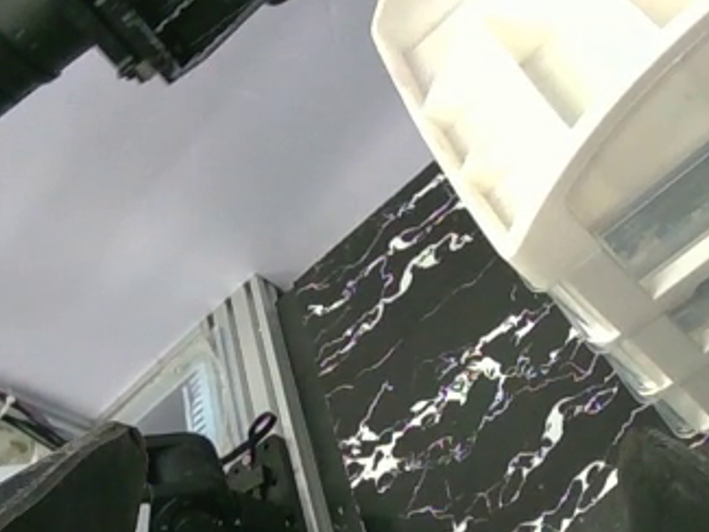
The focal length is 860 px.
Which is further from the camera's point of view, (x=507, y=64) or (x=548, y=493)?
(x=548, y=493)

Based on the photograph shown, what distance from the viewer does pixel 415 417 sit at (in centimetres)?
67.6

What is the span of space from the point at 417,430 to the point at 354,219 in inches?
10.50

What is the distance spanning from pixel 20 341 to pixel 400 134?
0.454 m

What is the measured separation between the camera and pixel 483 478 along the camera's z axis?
604mm

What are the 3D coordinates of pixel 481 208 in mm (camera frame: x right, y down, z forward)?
(59, -26, 399)

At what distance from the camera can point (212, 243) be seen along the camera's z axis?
0.883 metres

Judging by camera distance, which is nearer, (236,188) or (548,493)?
(548,493)

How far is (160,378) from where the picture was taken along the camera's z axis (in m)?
0.950

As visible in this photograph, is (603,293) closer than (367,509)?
Yes

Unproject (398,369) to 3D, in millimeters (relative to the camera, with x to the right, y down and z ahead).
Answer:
(37, 88, 715)

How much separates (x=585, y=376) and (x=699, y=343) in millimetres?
142

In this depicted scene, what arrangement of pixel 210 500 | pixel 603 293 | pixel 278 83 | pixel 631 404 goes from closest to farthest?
pixel 603 293, pixel 631 404, pixel 210 500, pixel 278 83

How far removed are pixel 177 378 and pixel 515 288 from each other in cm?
42.2

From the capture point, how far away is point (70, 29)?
1.287 ft

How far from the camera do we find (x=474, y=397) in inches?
25.38

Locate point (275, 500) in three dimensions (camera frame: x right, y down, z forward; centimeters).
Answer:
(-6.7, 20.0, 71.6)

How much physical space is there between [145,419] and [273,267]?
22.1 cm

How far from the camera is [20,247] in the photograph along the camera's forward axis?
83.7cm

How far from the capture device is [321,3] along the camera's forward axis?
2.443ft

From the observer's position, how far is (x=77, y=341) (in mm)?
929

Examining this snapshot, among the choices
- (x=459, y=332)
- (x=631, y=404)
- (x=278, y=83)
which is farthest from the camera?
(x=278, y=83)

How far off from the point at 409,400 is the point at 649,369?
266mm
